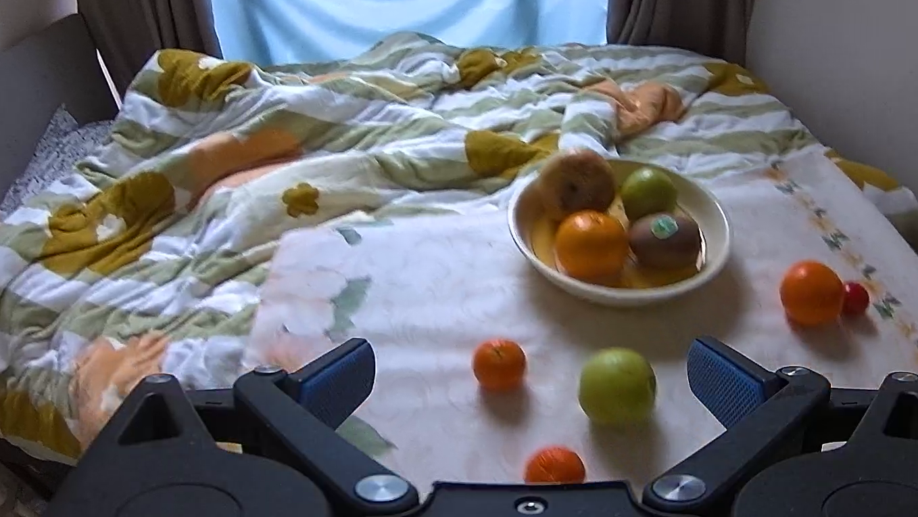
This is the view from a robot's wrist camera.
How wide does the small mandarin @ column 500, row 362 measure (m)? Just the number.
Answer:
0.036
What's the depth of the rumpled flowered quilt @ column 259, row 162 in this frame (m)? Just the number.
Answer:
0.854
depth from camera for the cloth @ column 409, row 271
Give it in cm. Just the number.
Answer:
42.5
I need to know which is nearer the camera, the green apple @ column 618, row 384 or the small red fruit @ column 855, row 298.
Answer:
green apple
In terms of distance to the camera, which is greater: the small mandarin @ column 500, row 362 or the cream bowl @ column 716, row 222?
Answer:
cream bowl
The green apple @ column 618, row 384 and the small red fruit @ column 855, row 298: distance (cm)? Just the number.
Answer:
23.8
